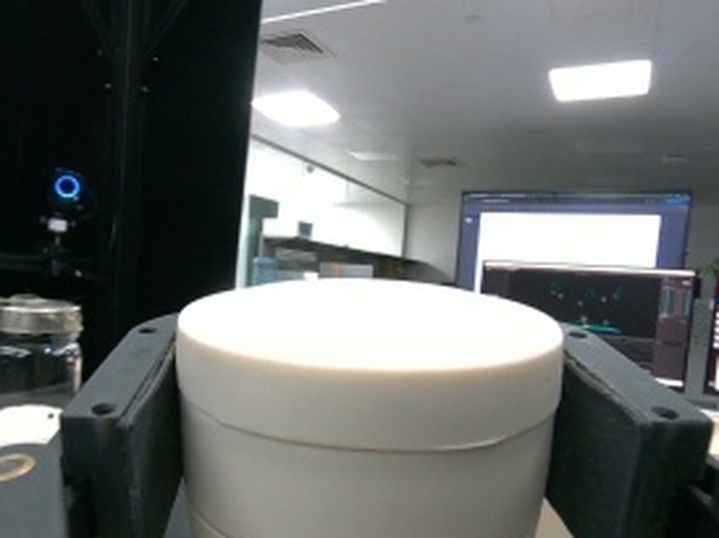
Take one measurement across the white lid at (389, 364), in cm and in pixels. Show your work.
Real span ≈ 5.3 cm
Opposite edges: (176, 354), (561, 373)
Span in the image = √((561 − 176)² + (373 − 354)²) = 385 px
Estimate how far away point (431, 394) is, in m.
0.066
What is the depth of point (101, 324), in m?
1.386
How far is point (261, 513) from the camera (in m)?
0.073
